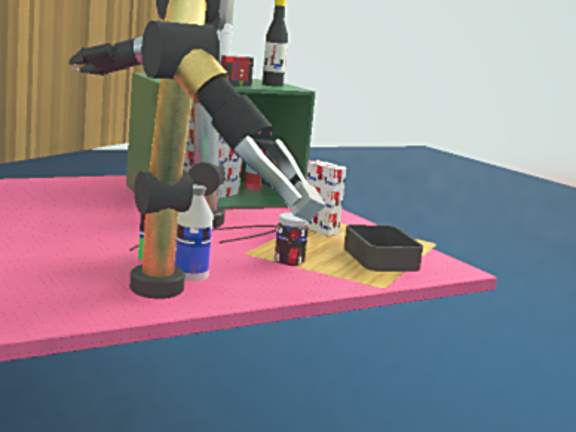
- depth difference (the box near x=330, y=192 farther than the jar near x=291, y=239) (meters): 0.24
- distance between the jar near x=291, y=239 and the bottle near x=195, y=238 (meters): 0.23
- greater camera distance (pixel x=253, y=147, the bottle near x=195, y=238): bottle near x=195, y=238
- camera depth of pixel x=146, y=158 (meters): 1.94
